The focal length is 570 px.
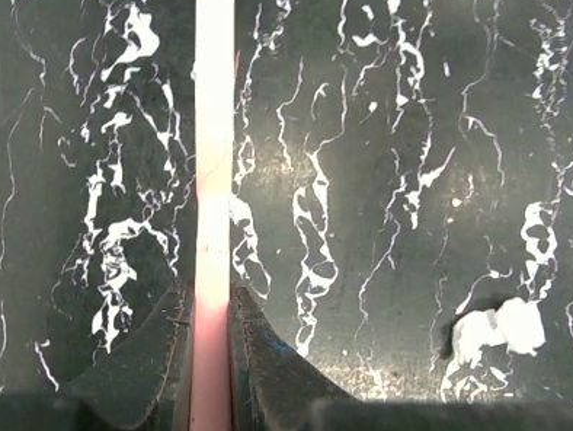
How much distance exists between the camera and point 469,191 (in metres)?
0.424

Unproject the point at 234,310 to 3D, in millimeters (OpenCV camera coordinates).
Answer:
(-11, 21, 122)

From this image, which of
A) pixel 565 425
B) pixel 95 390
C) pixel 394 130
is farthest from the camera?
pixel 394 130

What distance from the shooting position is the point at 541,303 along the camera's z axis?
0.427m

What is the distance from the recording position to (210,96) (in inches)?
5.64

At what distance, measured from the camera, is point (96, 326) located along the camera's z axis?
391 mm

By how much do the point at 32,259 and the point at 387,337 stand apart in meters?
0.259

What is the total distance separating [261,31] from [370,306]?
0.211 metres

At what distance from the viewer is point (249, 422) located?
82 millimetres

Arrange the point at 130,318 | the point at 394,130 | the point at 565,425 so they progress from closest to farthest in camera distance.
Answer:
the point at 565,425 < the point at 130,318 < the point at 394,130

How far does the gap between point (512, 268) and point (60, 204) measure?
12.84 inches

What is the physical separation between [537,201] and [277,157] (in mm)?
189

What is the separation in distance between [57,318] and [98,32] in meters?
0.206

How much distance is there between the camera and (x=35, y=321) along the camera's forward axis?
38.7 centimetres

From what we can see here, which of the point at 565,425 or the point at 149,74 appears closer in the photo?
the point at 565,425

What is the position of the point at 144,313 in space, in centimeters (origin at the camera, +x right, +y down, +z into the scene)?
(-10.1, 7.0, 39.6)

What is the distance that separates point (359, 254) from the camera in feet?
1.358

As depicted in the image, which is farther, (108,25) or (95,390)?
(108,25)

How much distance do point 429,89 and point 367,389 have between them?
218 millimetres

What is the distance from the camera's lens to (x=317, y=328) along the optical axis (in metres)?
0.409

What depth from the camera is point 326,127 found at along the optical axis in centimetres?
41.4

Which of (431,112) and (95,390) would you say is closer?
(95,390)

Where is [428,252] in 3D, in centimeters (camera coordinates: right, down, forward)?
(10.0, 2.7, 41.9)
